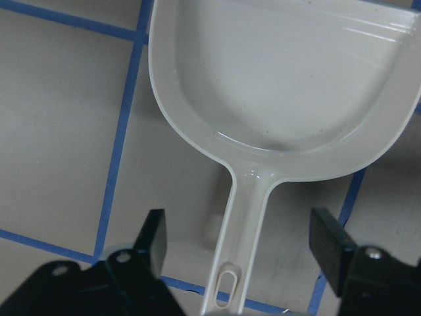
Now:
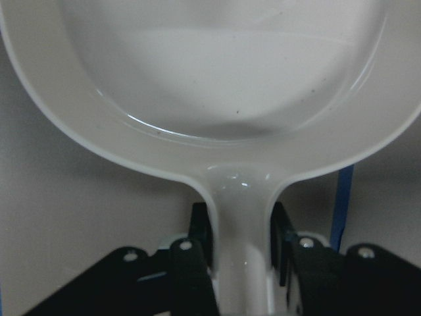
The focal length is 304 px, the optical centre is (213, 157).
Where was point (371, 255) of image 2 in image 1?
on the gripper
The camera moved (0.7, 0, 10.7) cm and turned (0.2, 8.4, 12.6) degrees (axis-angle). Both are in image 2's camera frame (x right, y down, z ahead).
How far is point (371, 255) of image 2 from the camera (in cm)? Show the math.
In image 1: it moves with the camera, so can't triangulate
Estimated depth ≈ 9.9 cm
